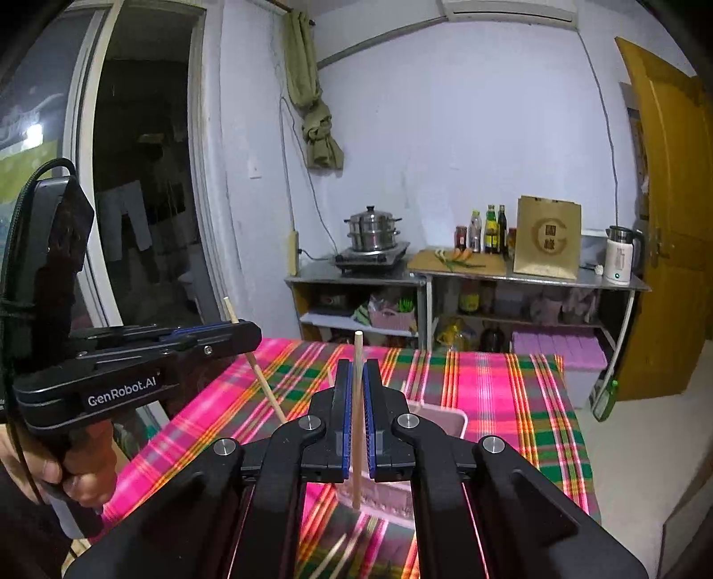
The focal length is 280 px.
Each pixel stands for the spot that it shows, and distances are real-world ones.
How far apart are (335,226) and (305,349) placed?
119.0 centimetres

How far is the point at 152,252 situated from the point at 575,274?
11.369ft

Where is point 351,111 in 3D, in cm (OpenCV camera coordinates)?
(-2.0, -113.7, 138.0)

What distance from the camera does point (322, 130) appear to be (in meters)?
1.378

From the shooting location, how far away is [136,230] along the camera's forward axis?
1875mm

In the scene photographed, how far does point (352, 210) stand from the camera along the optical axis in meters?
1.634

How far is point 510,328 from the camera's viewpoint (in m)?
1.343

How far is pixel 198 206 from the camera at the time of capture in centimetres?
111.3

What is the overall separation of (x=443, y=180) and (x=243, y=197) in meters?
1.027

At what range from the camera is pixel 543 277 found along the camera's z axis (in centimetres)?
92.2

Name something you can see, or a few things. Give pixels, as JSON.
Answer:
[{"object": "pale pink utensil holder", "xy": [445, 421]}]

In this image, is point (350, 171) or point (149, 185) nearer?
point (350, 171)

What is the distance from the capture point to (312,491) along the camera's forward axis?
0.317m

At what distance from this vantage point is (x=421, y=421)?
77mm

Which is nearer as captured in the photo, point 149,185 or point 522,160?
point 522,160

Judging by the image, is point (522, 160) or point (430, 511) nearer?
point (430, 511)

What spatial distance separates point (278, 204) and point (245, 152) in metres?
0.325

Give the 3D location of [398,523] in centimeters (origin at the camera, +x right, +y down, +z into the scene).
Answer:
(5.5, 28.3, 25.6)
